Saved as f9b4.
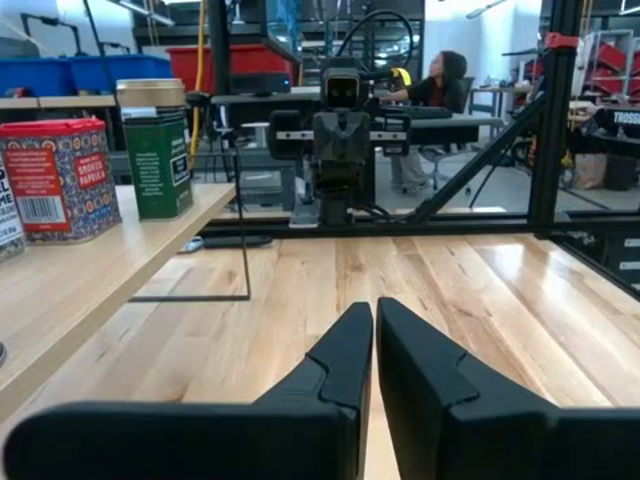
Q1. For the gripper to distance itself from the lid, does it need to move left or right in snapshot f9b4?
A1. right

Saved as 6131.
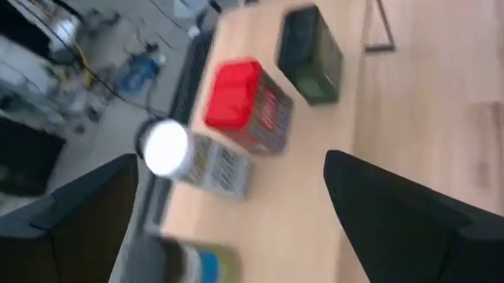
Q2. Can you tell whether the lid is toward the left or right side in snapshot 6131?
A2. left

